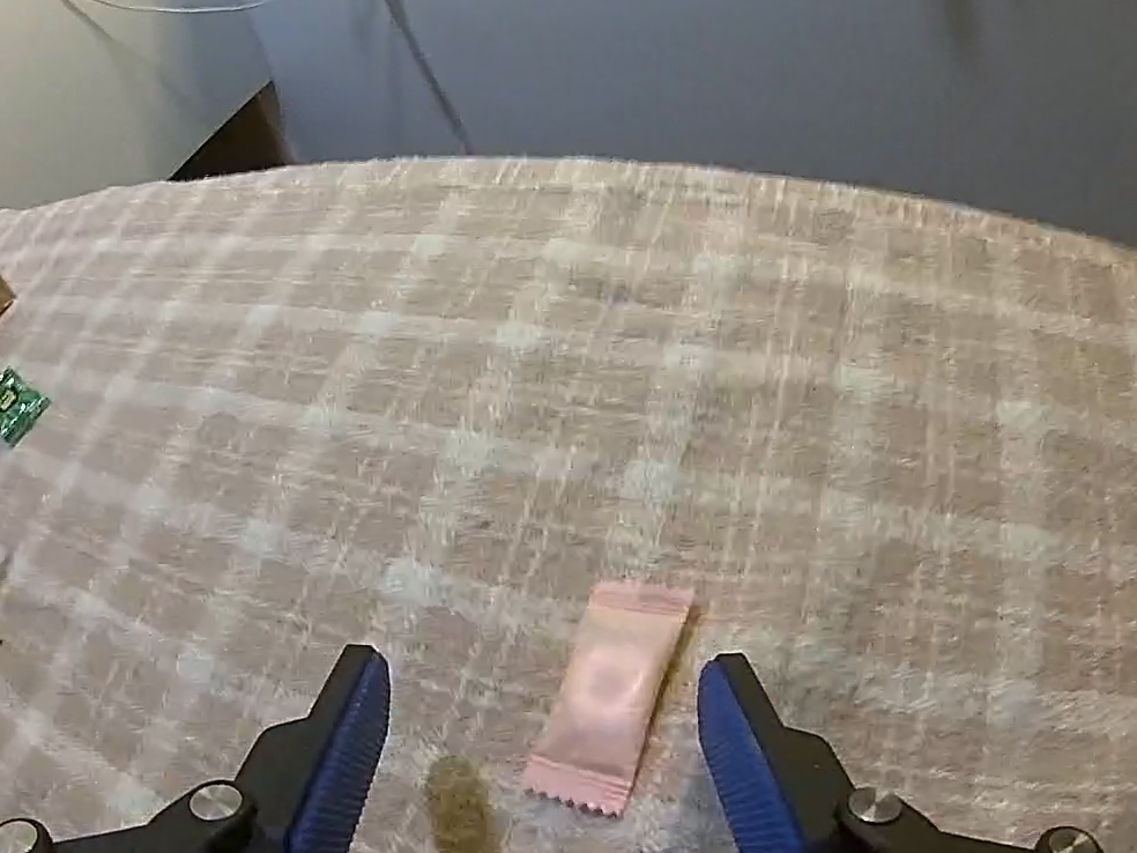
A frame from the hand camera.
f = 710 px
> Would pushing the green packet at (8, 409) away from the pink candy packet at (586, 754) send it rightward in this image?
No
> Would a gripper moving from the green packet at (8, 409) to the pink candy packet at (586, 754) need to go rightward in the frame?
Yes
